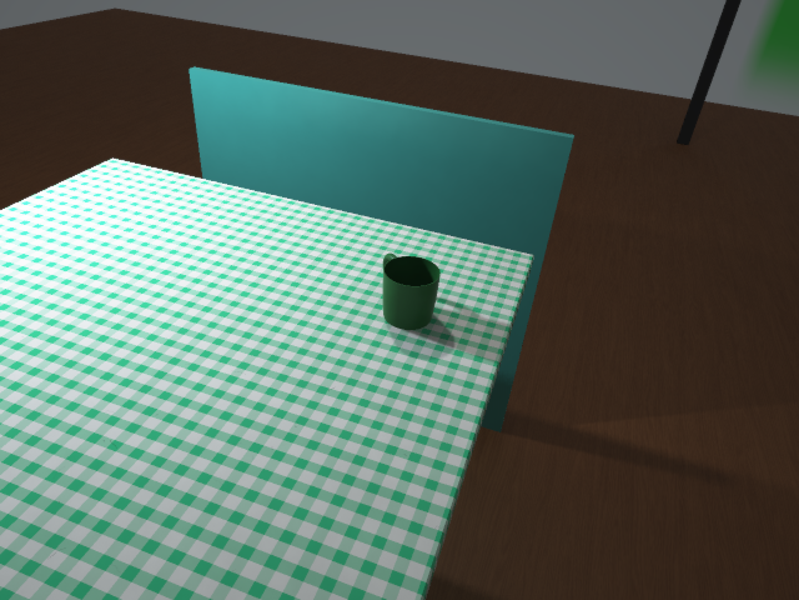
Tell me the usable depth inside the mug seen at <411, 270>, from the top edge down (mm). 68 mm
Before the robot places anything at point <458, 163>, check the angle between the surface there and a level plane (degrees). 90°
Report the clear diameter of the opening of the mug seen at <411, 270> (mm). 71 mm
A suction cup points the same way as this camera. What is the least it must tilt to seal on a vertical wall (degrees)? 35°
